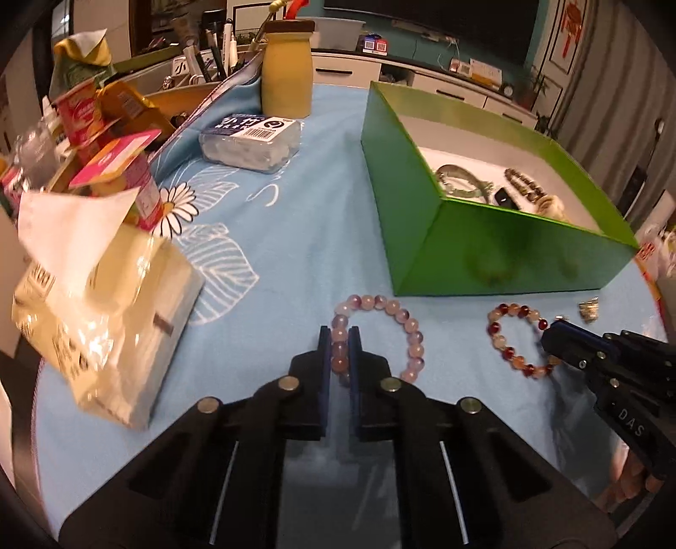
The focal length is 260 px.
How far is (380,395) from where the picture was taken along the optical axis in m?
0.074

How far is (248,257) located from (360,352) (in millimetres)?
93

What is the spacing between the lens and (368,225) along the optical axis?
182 mm

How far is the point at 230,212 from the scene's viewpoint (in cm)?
17.6

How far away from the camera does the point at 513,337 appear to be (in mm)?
139

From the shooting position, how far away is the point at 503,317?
0.484ft

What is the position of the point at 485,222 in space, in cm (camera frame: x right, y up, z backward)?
(6.5, 2.0, -10.1)

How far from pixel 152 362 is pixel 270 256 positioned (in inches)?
3.66

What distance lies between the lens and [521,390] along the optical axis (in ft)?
0.382

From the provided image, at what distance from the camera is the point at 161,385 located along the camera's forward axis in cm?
9.9

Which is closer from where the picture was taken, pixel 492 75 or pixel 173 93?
pixel 173 93

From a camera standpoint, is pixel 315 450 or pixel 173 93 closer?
pixel 315 450

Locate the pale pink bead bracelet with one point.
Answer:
(376,335)

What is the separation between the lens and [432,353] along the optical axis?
0.426ft

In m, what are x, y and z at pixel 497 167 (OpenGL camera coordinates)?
(0.215, 0.135, -0.282)

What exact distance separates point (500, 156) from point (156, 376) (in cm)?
40.6

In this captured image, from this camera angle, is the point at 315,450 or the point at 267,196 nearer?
the point at 315,450

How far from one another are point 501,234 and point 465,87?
1.978m
